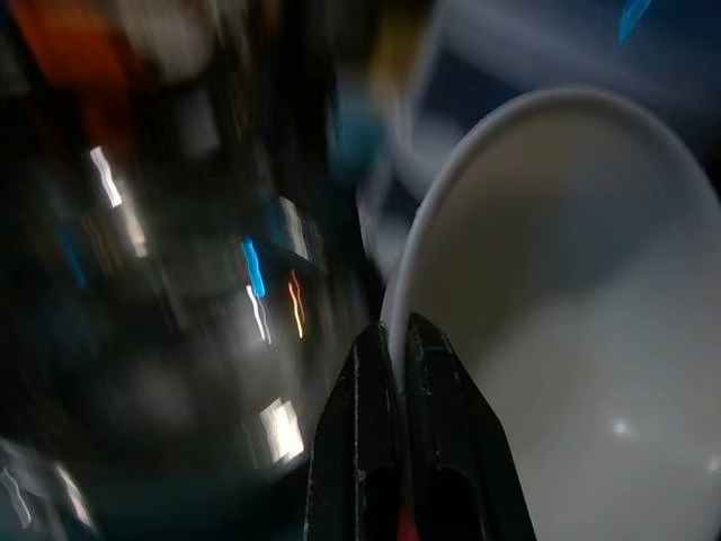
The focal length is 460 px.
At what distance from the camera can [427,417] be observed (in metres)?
0.074

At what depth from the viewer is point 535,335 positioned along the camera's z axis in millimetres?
153

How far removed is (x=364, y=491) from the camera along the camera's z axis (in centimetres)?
6.4

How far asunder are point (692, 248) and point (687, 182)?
0.078 feet

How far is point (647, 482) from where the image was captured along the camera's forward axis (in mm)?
154

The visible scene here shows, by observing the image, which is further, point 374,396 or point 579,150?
point 579,150

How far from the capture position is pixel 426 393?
77 millimetres

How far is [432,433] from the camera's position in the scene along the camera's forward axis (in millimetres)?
70

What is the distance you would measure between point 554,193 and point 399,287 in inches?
2.88

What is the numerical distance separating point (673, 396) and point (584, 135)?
0.325 ft

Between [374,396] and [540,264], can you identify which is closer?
[374,396]

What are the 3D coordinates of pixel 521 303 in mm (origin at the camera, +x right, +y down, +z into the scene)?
(52, 14, 149)

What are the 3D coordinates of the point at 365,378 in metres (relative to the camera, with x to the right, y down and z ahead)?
(0.000, 0.021, 0.082)

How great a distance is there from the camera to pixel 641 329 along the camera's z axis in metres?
0.163

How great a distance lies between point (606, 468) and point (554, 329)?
0.050 metres

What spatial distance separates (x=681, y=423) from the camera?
0.520 ft

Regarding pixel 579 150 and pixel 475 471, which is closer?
pixel 475 471

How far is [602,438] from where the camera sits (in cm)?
15.7

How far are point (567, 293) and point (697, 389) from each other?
0.057m

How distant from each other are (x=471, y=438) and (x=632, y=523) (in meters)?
0.126

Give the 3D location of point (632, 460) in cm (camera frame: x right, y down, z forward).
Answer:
(9.2, 6.9, 15.6)
